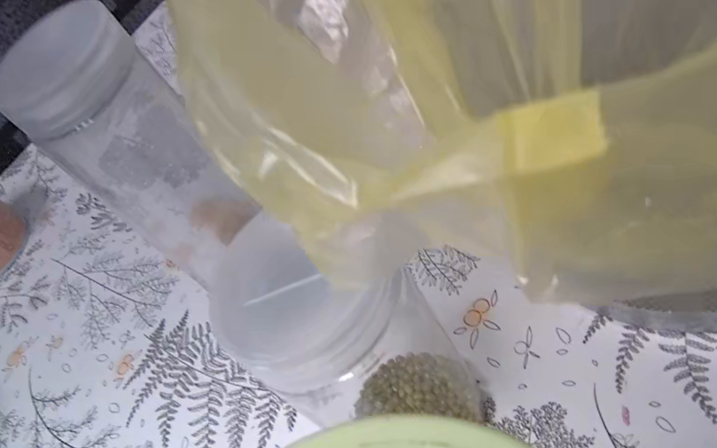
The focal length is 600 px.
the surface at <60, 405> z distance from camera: 0.40 m
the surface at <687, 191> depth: 0.10 m
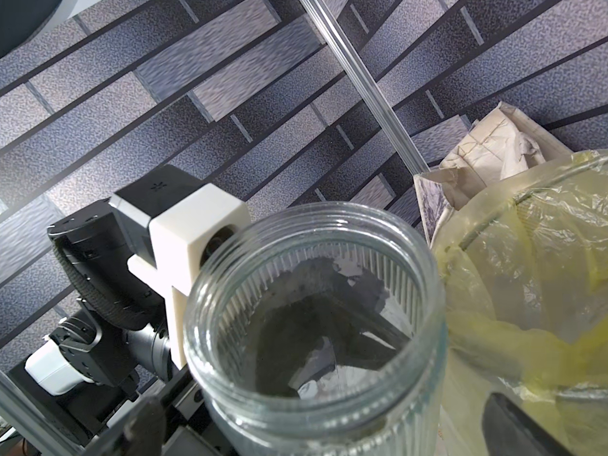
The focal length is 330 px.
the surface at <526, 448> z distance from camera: 0.07 m
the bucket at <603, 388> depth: 0.15 m
